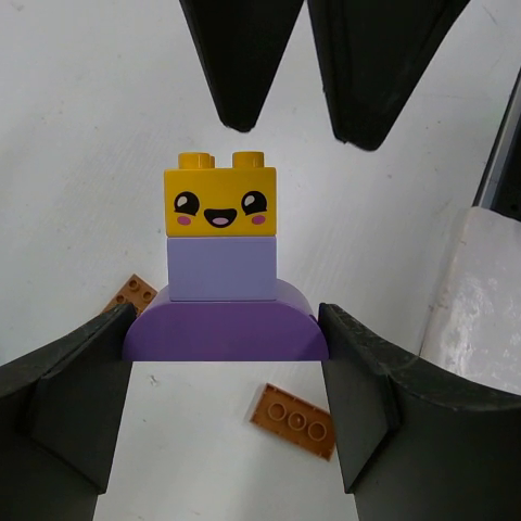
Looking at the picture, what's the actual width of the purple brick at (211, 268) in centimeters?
1.9 centimetres
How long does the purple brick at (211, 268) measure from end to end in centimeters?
3.1 centimetres
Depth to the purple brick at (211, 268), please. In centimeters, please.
12.4 centimetres
